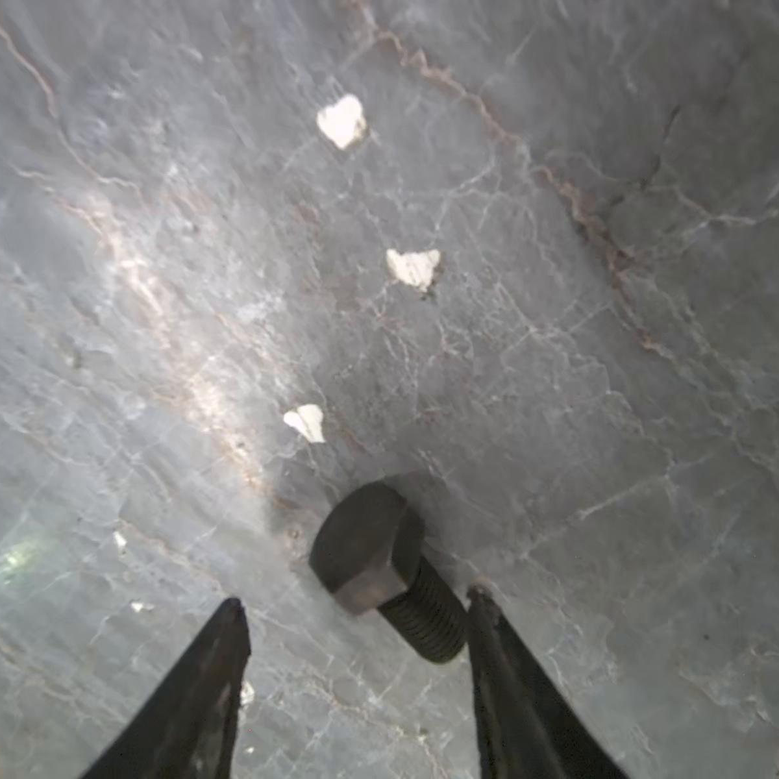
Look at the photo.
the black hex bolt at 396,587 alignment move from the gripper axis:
6 mm right and 13 mm up
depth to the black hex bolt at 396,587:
89 mm
